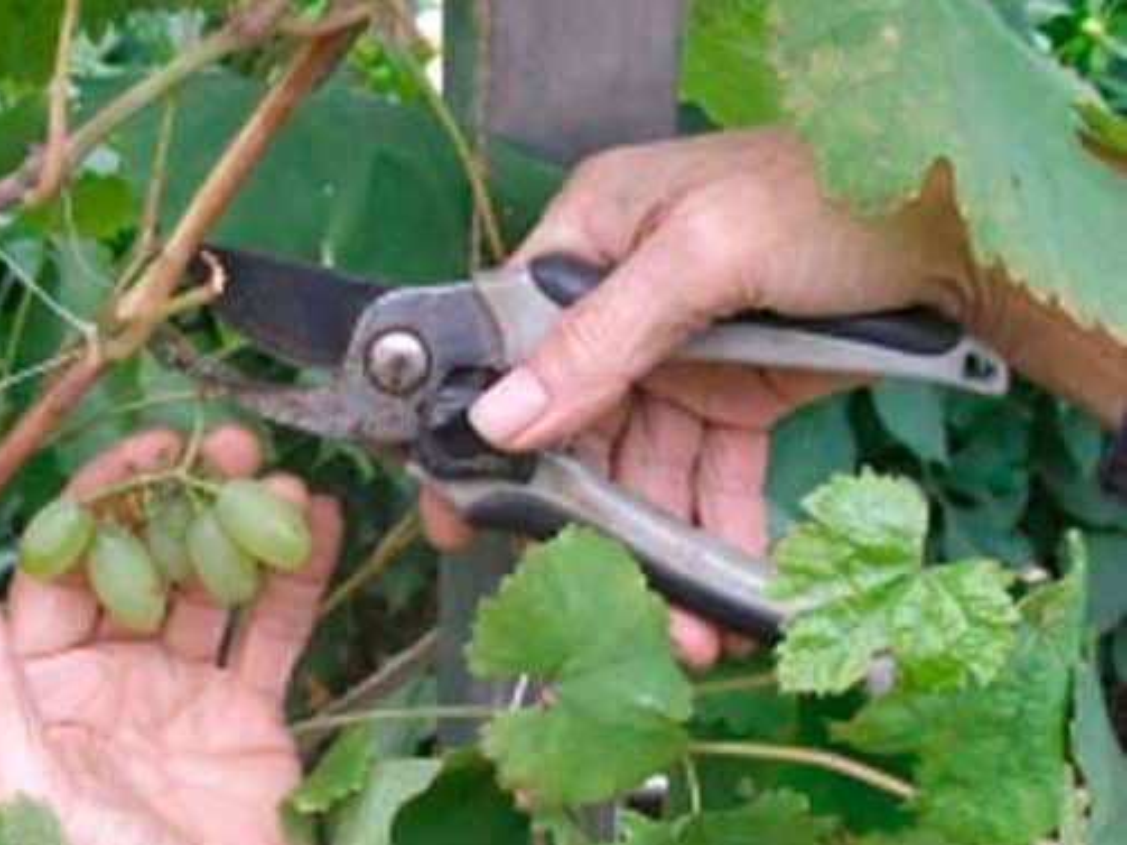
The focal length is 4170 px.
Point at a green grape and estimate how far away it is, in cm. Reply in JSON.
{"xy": [126, 579], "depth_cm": 100.9}
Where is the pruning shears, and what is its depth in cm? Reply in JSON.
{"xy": [487, 337], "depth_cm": 100.0}
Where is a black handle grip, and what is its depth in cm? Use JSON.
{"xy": [848, 328], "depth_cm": 101.4}
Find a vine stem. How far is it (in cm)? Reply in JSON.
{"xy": [84, 364], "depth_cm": 97.6}
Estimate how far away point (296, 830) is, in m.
1.02
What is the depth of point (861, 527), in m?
0.90
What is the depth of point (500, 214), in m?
1.05
